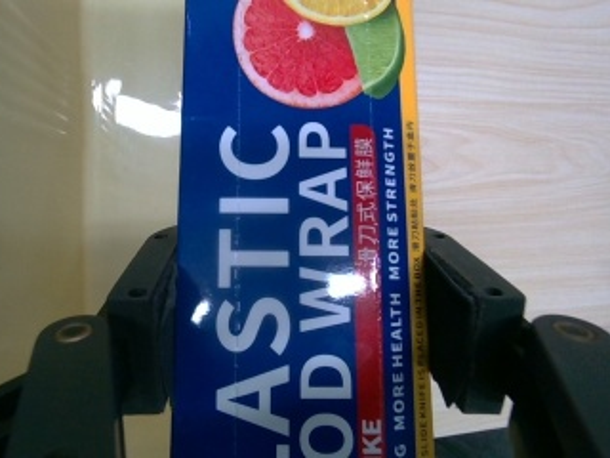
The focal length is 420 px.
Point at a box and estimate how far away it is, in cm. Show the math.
Pixel: (302, 367)
Opposite edges: (180, 229), (422, 229)
Size in pixels = 422 - 180 = 242 px
Actual size: about 5.1 cm
Depth = focal length * actual size / size in pixels = 420 * 5.1 / 242 = 8.9 cm
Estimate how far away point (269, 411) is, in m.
0.080
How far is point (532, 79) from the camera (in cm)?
34.5
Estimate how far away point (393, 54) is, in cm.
9.3
